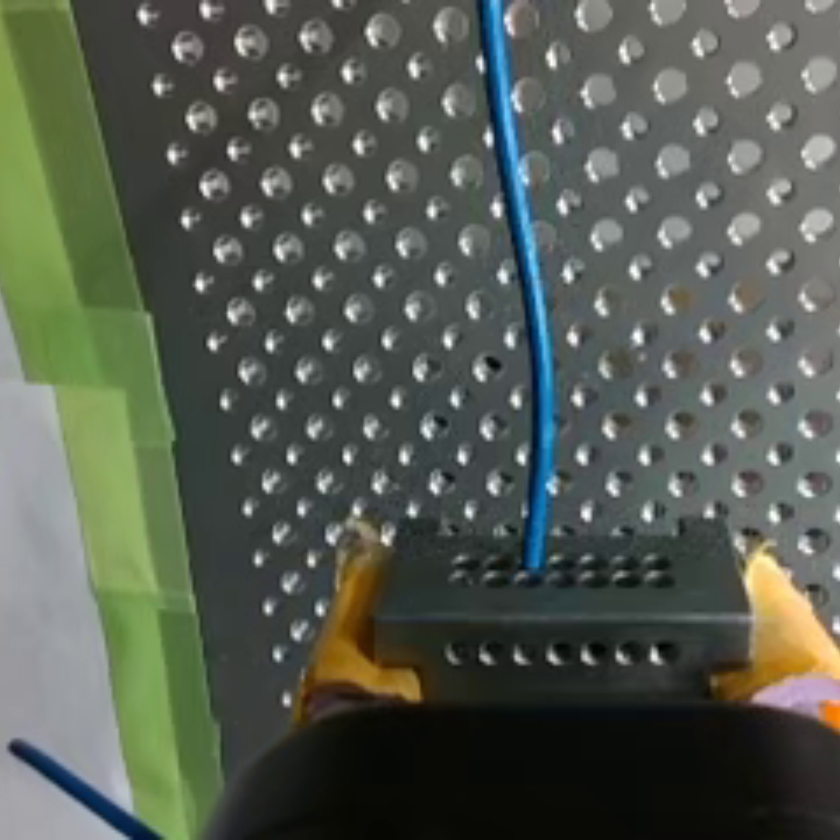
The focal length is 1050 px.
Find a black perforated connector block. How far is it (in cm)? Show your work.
Pixel: (617, 624)
Edges: (375, 614), (746, 609)
Apparent size = √((746 − 375)² + (614 − 609)²) = 371 px
Actual size ≈ 4.1 cm
Distance from the camera = focal length × actual size ÷ apparent size = 1050 × 4.1 ÷ 371 = 11.6 cm
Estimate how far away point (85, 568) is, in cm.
39.3
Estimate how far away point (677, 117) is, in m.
0.29
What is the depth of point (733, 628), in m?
0.12
